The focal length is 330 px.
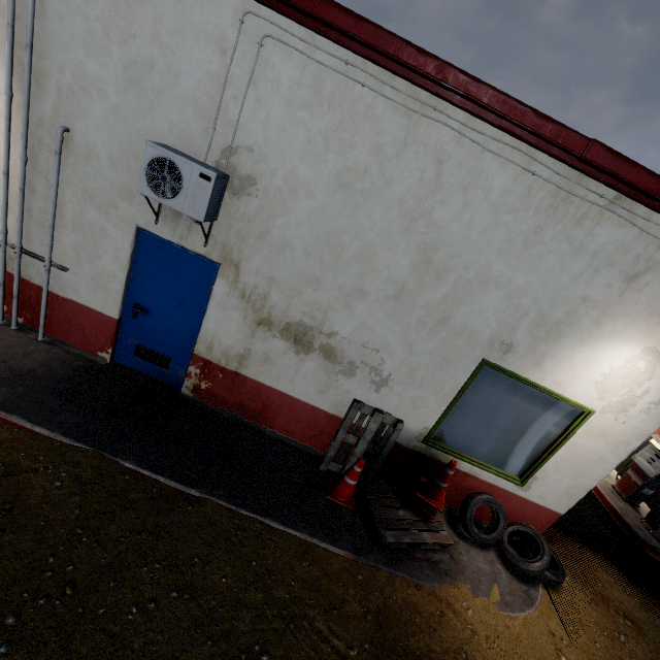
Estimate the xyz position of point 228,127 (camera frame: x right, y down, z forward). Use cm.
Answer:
(-112, -223, 362)

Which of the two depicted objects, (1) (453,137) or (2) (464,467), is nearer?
(1) (453,137)

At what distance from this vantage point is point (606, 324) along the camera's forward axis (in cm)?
402

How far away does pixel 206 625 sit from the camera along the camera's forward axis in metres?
2.89

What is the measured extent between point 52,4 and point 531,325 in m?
6.31

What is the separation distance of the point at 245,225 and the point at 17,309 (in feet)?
11.8

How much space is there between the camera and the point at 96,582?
2.83 meters

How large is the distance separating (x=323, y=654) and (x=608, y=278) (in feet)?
16.2

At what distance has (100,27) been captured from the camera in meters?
3.40

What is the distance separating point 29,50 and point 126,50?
1.00m

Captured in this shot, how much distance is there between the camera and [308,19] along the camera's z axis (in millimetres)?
3160

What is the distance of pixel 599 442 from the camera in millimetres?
4652

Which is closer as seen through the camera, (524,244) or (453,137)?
(453,137)

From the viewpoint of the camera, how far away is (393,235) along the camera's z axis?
3.88 metres

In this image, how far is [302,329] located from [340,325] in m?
0.52

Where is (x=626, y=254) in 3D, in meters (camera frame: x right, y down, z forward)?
(3.33, -0.85, 3.71)

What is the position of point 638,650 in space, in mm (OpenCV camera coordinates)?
(4248, 4404, 4539)

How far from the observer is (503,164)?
138 inches

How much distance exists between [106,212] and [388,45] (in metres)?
3.70

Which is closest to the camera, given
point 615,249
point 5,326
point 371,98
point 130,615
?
point 130,615

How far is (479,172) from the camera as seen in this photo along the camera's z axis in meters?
3.55

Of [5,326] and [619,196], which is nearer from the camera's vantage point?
[619,196]

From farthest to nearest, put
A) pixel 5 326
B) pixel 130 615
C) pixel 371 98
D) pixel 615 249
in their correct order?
pixel 5 326
pixel 615 249
pixel 371 98
pixel 130 615
